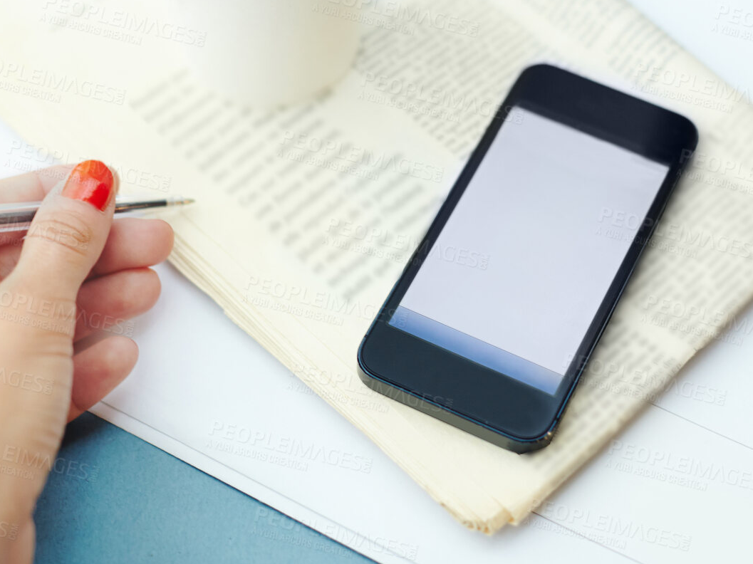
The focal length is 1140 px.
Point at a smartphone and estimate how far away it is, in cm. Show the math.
Pixel: (528, 256)
Endpoints: (434, 415), (625, 94)
Size in pixels = √((625 - 434)² + (415 - 94)²) = 374 px
Physical size ≈ 11.3 cm
Distance from the camera = focal length · physical size / size in pixels = 1140 · 11.3 / 374 = 34.4 cm
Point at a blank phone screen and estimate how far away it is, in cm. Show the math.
Pixel: (530, 248)
Endpoints: (460, 354), (603, 139)
Size in pixels = √((603 - 460)² + (354 - 139)²) = 258 px
Physical size ≈ 7.8 cm
Distance from the camera = focal length · physical size / size in pixels = 1140 · 7.8 / 258 = 34.5 cm
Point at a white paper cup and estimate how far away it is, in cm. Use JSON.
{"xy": [270, 19], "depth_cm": 33.6}
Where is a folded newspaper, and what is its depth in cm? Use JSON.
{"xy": [390, 148], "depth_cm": 37.2}
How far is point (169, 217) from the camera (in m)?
0.356
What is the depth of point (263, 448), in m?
0.336
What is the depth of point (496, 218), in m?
0.351
